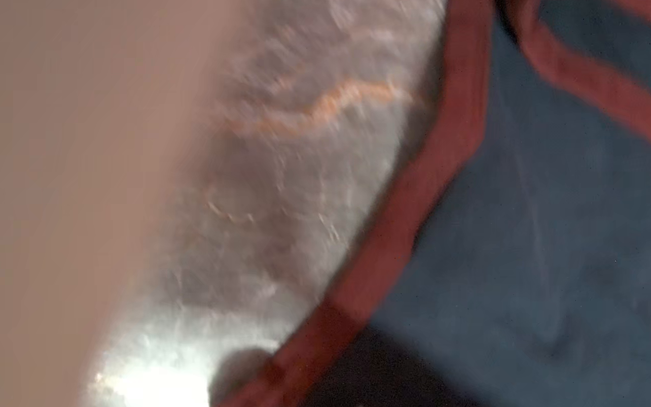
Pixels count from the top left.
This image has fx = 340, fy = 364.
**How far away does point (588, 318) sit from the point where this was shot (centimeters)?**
13.8

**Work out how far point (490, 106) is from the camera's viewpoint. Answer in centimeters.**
12.8

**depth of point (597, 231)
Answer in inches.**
5.4

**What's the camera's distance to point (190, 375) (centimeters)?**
11.5

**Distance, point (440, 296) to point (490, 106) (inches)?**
2.7

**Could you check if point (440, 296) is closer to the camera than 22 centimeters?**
Yes.

